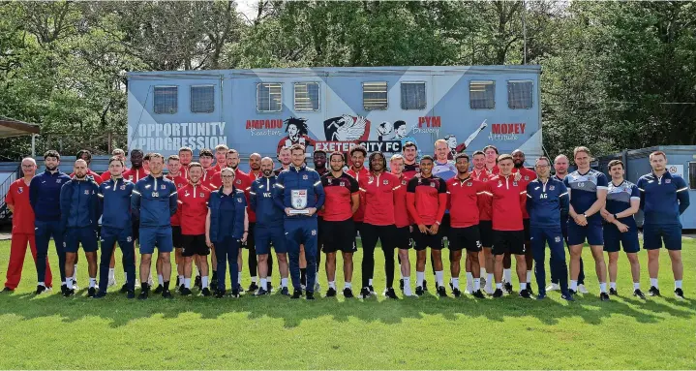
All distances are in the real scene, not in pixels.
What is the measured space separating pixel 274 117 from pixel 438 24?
15639 millimetres

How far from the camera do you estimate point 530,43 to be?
3388 centimetres

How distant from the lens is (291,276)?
8.13 metres

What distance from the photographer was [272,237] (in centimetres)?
824

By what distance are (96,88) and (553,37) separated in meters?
24.0

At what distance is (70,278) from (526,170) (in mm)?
6618

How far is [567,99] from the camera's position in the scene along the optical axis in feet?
97.9

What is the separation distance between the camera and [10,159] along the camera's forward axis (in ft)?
93.3

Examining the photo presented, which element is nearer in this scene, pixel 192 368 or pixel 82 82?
pixel 192 368

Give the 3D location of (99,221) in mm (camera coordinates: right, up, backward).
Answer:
(-3556, -512, -8805)

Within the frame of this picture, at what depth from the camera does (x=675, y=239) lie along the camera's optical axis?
8266 mm

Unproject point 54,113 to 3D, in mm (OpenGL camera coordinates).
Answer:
(-13355, 3262, -28047)

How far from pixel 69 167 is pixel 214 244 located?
13.8 meters

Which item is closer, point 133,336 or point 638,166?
point 133,336

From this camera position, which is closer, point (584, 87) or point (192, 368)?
point (192, 368)

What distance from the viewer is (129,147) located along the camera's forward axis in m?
16.7

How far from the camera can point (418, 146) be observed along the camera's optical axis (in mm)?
16828

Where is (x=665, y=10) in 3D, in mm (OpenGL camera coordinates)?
(14329, 7907, -27797)

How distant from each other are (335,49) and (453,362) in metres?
23.8

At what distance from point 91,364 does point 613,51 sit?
27961mm

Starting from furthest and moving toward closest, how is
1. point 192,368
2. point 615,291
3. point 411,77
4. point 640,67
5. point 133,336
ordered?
point 640,67 → point 411,77 → point 615,291 → point 133,336 → point 192,368

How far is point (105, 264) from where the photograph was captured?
8.31m

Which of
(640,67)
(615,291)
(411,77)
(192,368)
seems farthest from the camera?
(640,67)
